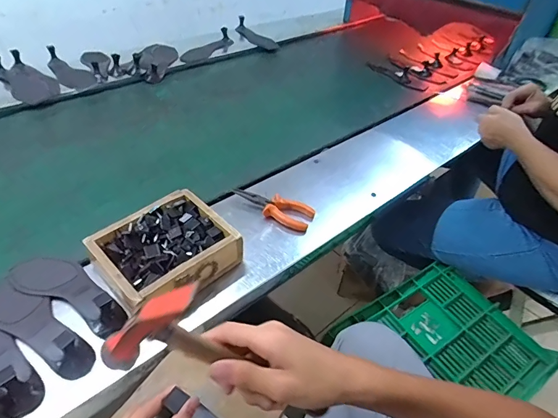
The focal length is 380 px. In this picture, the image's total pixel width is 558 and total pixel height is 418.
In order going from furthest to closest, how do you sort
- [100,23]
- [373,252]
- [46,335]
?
[100,23] > [373,252] > [46,335]

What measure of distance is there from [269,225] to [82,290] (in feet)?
1.013

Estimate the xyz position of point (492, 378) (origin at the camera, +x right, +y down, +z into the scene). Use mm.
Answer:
(412, 328, 737)

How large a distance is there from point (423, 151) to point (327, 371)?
0.689m

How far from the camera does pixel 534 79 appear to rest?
121.1 cm

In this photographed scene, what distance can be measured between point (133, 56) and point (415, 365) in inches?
41.21

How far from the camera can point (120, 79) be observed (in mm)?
1083

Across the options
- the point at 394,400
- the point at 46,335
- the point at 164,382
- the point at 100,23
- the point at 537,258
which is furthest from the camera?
the point at 100,23

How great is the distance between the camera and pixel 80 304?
53.5cm

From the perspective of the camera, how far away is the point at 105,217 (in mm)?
698

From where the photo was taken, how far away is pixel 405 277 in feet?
4.142

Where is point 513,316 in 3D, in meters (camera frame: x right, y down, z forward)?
(0.635, 0.292, 1.033)

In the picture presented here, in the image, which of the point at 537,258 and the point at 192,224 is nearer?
the point at 192,224

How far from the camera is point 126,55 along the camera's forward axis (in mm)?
1090

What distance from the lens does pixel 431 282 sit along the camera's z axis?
87.5 cm

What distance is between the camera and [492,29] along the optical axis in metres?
1.247

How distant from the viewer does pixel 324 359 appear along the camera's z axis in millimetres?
340

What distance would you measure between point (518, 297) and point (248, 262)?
2.635 ft

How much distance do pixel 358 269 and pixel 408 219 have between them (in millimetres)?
475

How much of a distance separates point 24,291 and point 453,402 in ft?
1.847

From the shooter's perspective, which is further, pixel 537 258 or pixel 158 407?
pixel 537 258

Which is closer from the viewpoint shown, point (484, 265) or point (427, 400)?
point (427, 400)

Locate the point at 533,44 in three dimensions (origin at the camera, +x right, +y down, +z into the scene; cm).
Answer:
(80.2, -51.8, 120.0)
